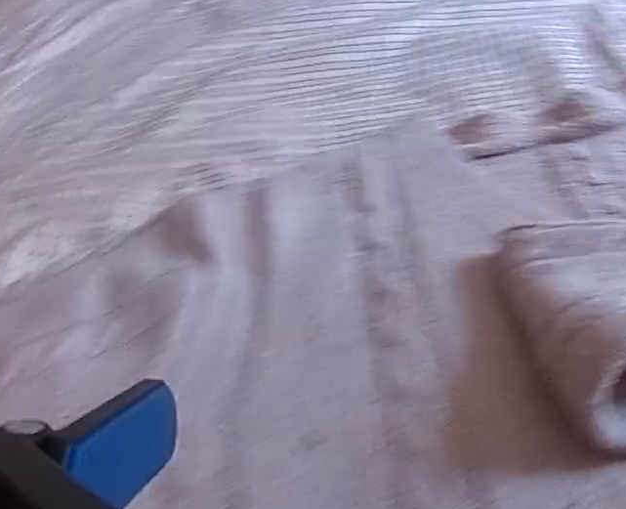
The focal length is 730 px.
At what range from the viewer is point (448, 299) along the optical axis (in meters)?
0.273

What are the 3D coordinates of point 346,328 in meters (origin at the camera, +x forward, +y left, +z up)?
(0.275, -0.012, -0.028)

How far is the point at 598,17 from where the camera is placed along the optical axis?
1.481ft

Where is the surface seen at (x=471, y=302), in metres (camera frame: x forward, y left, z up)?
(0.269, -0.059, -0.018)

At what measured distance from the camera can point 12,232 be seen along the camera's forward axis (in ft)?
1.279

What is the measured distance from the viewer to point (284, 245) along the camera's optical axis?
12.67 inches

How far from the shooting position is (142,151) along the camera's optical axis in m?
0.436

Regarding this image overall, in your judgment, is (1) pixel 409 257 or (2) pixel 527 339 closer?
(2) pixel 527 339

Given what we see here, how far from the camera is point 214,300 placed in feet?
0.992

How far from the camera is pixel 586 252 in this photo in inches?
10.20

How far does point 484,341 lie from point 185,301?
5.00 inches

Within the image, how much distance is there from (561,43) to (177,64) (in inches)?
11.31

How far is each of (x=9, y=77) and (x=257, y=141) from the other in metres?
0.367

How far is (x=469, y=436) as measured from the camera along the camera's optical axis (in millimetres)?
223

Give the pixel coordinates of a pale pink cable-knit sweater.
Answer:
[359,272]

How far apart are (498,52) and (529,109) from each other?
8.2cm

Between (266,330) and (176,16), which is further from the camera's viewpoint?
(176,16)

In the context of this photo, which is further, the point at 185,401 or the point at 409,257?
the point at 409,257
